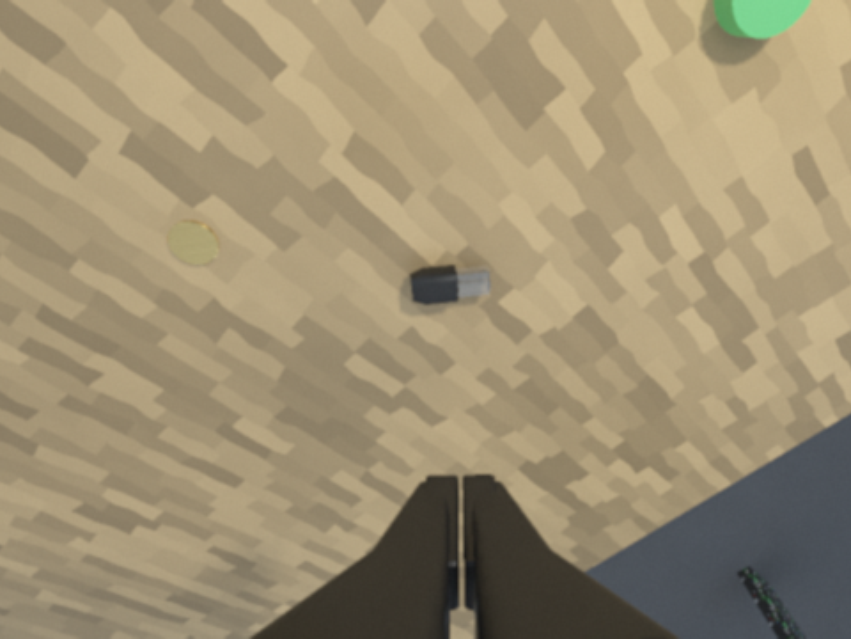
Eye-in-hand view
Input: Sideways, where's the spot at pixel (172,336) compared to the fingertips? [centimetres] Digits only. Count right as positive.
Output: -14
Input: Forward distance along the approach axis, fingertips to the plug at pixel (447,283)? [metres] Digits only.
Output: 0.13
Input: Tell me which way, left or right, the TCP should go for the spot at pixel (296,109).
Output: left
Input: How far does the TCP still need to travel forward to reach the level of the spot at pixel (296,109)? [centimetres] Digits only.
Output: 12
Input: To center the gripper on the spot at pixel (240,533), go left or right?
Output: left
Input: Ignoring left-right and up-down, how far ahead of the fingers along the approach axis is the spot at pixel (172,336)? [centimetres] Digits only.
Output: 13
